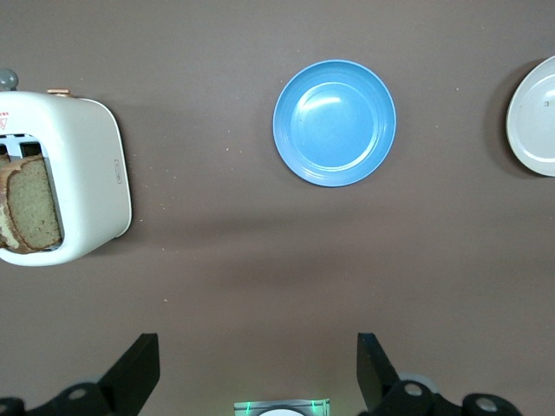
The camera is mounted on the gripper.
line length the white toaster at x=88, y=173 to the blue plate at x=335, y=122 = 37.9 centimeters
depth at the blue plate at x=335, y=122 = 55.7 centimeters
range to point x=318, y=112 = 55.3 centimeters
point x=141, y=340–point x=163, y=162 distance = 47.8 centimeters
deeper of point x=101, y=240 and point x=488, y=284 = point x=488, y=284
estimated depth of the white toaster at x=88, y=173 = 44.9 centimeters
